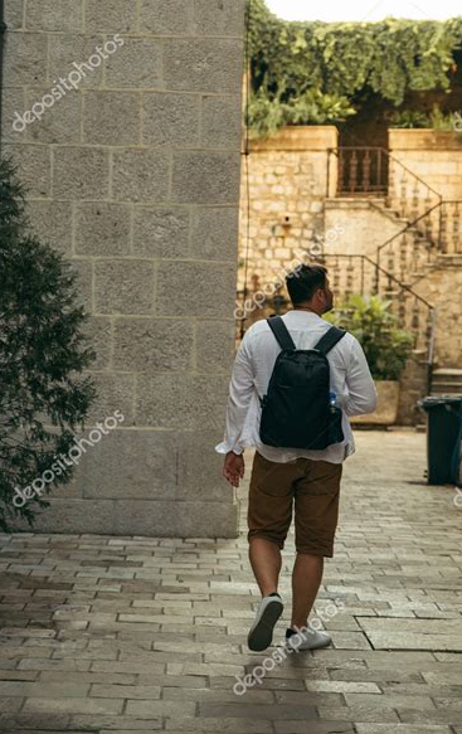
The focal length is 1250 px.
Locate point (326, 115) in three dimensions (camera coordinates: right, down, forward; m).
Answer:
(1.94, -5.10, 25.15)

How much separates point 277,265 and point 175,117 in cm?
1517

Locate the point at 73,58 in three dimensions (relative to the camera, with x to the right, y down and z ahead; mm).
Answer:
(-1076, -2109, 8507)

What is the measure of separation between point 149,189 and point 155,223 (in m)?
0.24

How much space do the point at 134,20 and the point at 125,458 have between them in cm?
301

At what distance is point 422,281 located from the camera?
73.5ft

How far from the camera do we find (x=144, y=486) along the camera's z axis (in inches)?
337

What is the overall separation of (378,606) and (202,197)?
10.7ft

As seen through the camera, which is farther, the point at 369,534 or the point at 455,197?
the point at 455,197

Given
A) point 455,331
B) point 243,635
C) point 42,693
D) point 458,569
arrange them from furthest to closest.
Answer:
point 455,331 > point 458,569 > point 243,635 > point 42,693

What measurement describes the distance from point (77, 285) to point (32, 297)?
216 centimetres

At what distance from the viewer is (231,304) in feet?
28.0

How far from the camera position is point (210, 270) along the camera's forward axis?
336 inches

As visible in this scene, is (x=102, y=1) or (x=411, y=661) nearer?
(x=411, y=661)

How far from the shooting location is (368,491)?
11690 mm

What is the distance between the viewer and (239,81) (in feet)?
28.2

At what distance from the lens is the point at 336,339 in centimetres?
544

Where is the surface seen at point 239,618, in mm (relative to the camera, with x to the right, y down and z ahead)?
(44, 1239, 6162)

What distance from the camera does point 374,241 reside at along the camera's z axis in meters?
23.3

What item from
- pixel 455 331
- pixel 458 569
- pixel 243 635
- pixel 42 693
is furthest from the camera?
pixel 455 331

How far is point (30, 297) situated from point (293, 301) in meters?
1.53

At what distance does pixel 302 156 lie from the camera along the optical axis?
933 inches

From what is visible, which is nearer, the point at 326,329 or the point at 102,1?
the point at 326,329
